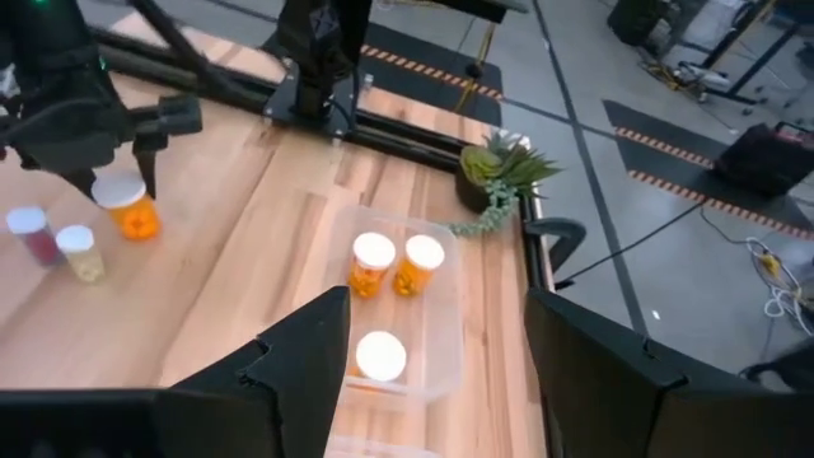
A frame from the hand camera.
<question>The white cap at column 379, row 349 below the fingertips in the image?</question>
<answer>Yes.</answer>
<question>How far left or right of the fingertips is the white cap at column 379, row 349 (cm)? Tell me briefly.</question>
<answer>Best guess: 3 centimetres to the left.</answer>
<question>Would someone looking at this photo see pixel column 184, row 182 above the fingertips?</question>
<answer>Yes.</answer>
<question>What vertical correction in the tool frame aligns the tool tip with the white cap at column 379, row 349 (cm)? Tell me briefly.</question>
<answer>Roughly 17 centimetres down.</answer>
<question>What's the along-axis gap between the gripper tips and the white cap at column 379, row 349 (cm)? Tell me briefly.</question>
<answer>Around 21 centimetres to go.</answer>
